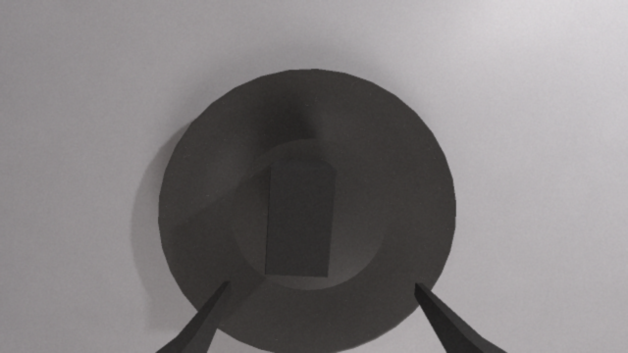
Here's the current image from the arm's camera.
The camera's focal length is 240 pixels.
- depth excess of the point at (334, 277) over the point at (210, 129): 0.04 metres.
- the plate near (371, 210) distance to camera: 0.24 metres.
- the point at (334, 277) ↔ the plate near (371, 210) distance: 0.08 metres.
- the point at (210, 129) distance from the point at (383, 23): 0.18 metres.
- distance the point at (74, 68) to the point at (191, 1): 0.12 metres.
